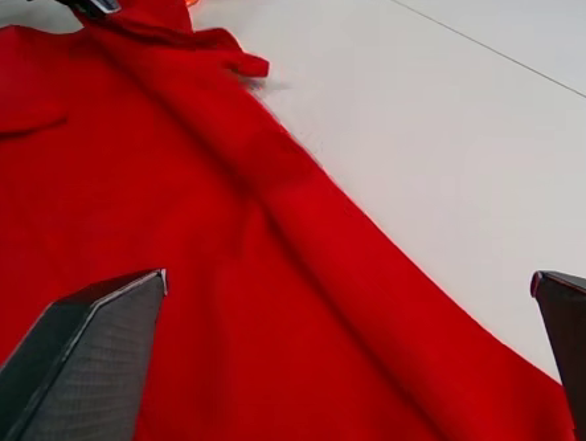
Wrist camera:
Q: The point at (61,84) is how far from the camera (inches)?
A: 12.8
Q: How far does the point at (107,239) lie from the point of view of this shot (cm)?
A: 22.9
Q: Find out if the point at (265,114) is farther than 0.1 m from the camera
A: Yep
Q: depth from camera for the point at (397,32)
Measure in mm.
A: 407
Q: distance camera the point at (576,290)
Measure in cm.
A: 8.5
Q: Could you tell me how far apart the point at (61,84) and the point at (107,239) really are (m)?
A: 0.146
